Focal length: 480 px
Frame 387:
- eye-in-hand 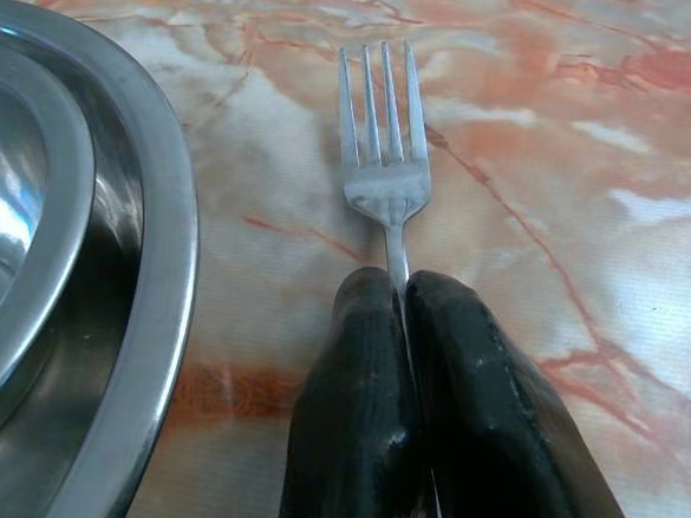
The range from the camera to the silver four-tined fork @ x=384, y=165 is 5 in.
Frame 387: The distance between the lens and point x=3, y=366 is 3 in.
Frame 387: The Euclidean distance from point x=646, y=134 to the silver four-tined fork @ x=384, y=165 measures 3 in.
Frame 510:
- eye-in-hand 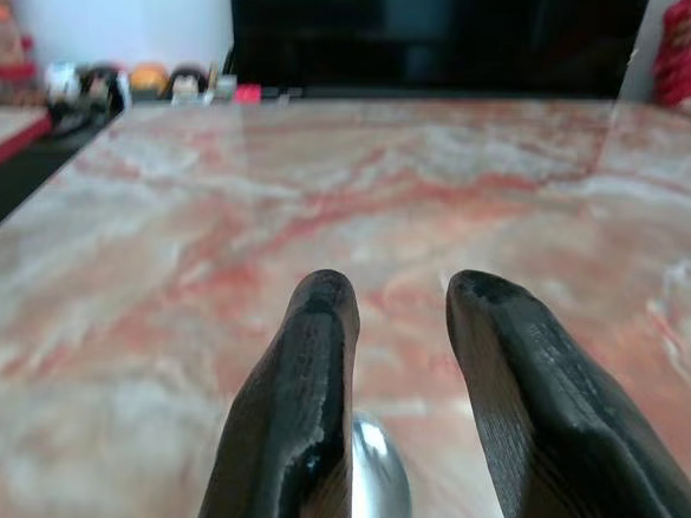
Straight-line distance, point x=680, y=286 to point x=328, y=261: 9 in.
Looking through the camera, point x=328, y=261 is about 13 in away.
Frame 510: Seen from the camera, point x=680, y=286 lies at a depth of 12 in.
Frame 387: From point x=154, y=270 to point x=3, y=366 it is 1 in.
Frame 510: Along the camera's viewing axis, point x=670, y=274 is 13 in out.
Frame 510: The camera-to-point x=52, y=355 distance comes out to 9 in.
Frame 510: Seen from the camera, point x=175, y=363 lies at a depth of 9 in.
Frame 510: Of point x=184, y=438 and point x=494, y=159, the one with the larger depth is point x=494, y=159.
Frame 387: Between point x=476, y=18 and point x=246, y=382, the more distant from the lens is point x=476, y=18.
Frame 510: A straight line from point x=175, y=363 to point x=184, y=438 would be 2 in long.
